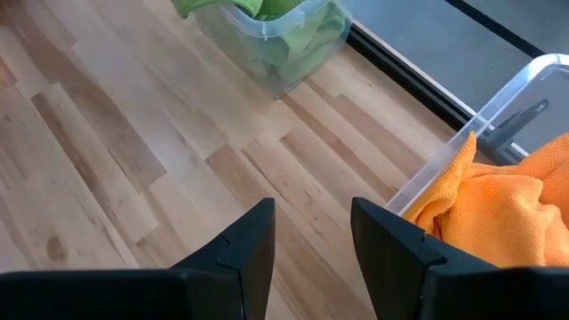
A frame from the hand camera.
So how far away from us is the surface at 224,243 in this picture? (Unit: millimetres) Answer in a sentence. The surface at 224,243 is at a depth of 69 mm.
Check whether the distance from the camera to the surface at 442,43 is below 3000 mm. Yes
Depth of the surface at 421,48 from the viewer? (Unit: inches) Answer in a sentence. The surface at 421,48 is at a depth of 60.3 in.
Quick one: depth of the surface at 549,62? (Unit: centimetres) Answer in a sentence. The depth of the surface at 549,62 is 24.0 cm.
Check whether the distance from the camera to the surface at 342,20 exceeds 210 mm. Yes
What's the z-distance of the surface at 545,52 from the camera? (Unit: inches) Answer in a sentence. The z-distance from the camera to the surface at 545,52 is 59.5 in.
